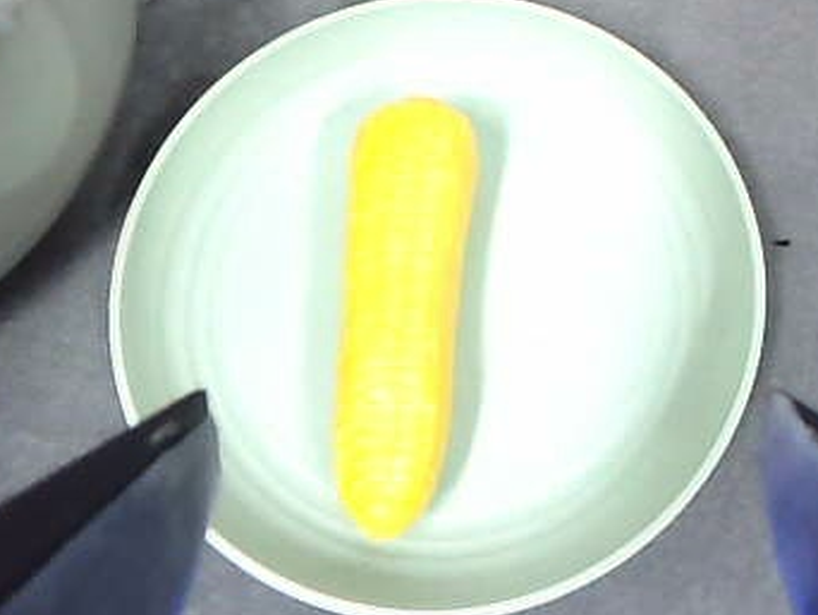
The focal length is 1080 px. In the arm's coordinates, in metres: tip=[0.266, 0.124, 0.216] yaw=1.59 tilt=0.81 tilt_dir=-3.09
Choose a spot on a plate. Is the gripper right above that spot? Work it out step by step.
Plate: pixel (690, 240)
Where the gripper would land: (500, 588)
Offset right in the picture ≈ 0.060 m
Offset up in the picture ≈ 0.108 m
Picture right, in the arm's axes = (cos(yaw), sin(yaw)) = (cos(1.59), sin(1.59)) = (-0.019, 1.000)
Picture up, in the arm's axes = (-sin(yaw), cos(yaw)) = (-1.000, -0.019)
Move = offset right × picture right + offset up × picture up = 0.060 × (-0.019, 1.000) + 0.108 × (-1.000, -0.019) = (-0.109, 0.058) m
New position = tip + move = (0.266, 0.124) + (-0.109, 0.058) = (0.157, 0.182) m
Length of the move = √((-0.109)² + 0.058²) = 0.123 m
Lined up (within 0.02 m)? 0.123 ≥ 0.02, so no
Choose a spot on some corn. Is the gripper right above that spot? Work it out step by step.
Corn: pixel (403, 309)
Where the gripper would land: (500, 588)
Offset right in the picture ≈ -0.029 m
Offset up in the picture ≈ 0.075 m
Picture right, in the arm's axes = (cos(yaw), sin(yaw)) = (cos(1.59), sin(1.59)) = (-0.019, 1.000)
Picture up, in the arm's axes = (-sin(yaw), cos(yaw)) = (-1.000, -0.019)
Move = offset right × picture right + offset up × picture up = -0.029 × (-0.019, 1.000) + 0.075 × (-1.000, -0.019) = (-0.074, -0.030) m
New position = tip + move = (0.266, 0.124) + (-0.074, -0.030) = (0.192, 0.094) m
Length of the move = √((-0.074)² + (-0.030)²) = 0.080 m
Lined up (within 0.02 m)? 0.080 ≥ 0.02, so no
